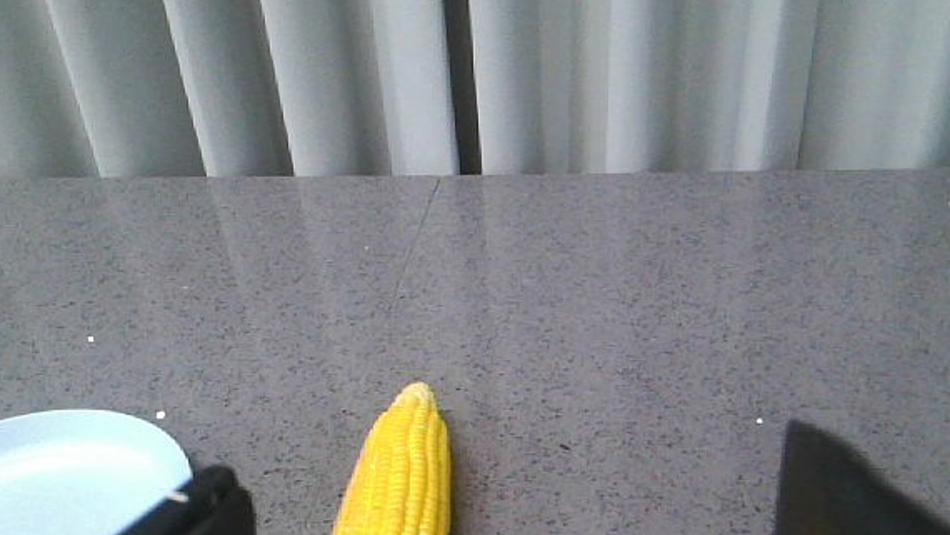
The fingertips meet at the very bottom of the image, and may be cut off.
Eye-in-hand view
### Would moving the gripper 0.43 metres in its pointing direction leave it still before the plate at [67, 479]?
no

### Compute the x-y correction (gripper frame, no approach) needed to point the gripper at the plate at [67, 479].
left by 0.230 metres / down by 0.168 metres

